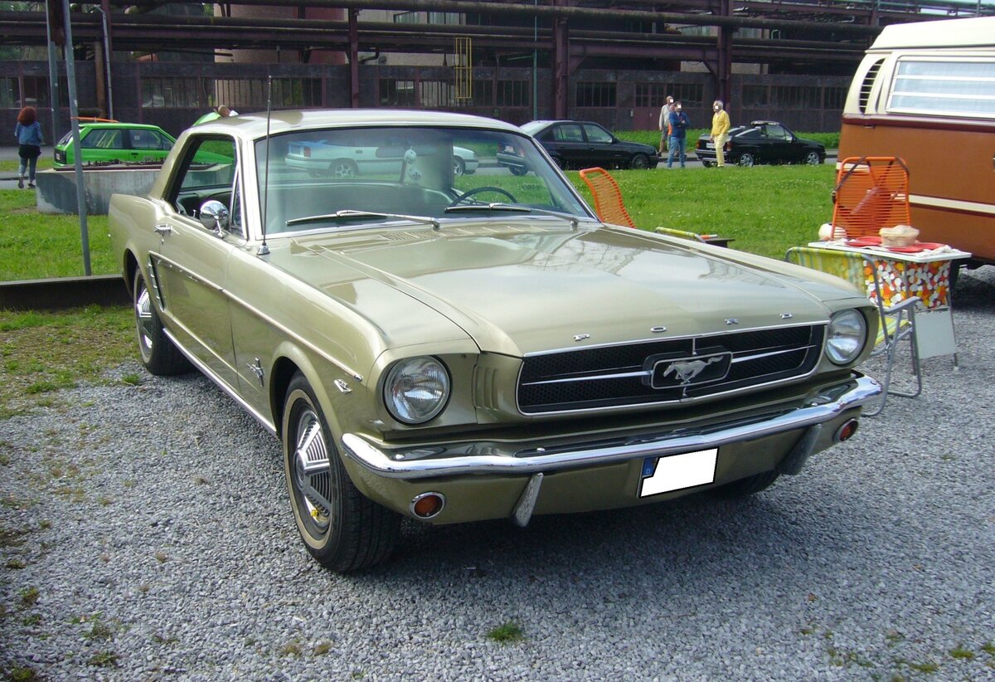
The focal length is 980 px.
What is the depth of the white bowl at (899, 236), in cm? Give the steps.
Endpoints: (879, 233), (919, 233)
Real size ≈ 25.2 cm
Size in pixels = 919 - 879 = 40 px
Distance from the camera = focal length * real size / size in pixels = 980 * 25.2 / 40 = 617.4 cm
